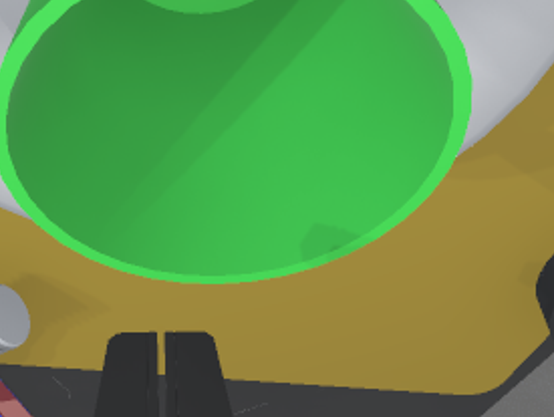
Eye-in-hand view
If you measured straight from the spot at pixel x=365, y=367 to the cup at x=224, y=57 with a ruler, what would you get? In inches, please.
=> 8.6
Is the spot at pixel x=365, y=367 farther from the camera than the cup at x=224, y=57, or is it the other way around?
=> spot at pixel x=365, y=367
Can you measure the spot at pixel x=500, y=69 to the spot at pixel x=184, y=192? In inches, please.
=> 3.9
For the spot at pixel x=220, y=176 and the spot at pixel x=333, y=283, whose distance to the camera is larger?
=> spot at pixel x=333, y=283
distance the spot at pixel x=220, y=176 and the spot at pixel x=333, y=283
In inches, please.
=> 6.0
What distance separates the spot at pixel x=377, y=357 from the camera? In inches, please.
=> 15.1
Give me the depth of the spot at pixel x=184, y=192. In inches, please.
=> 7.4
